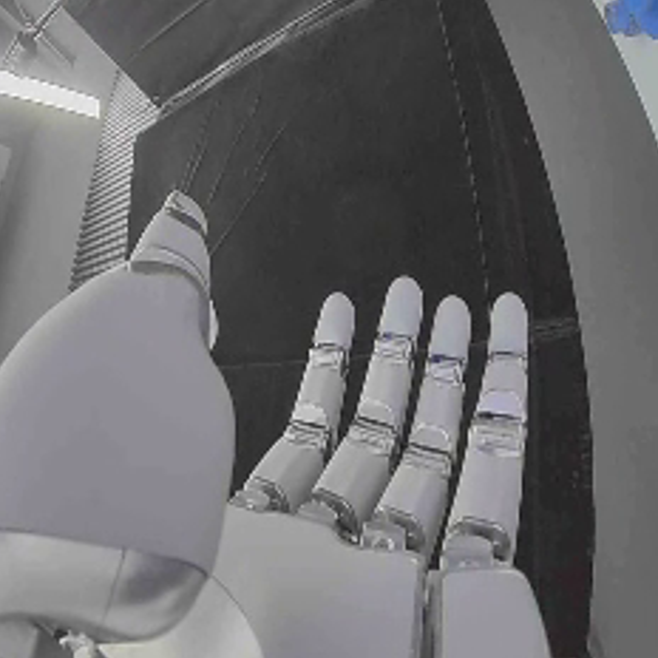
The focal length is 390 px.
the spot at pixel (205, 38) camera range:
1166 millimeters
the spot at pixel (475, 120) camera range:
820 millimeters
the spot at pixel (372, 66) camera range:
952 millimeters
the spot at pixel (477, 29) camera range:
821 millimeters
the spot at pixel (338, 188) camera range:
953 millimeters
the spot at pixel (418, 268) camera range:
845 millimeters
